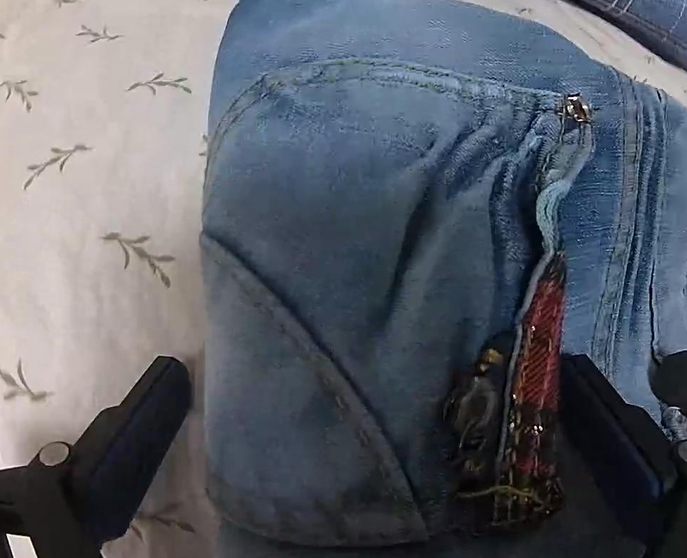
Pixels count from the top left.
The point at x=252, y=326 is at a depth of 8.4cm.
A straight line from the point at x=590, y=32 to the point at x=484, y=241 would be 31.4cm long.
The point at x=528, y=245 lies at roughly 8.9cm from the camera.
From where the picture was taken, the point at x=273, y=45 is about 11.2cm away.
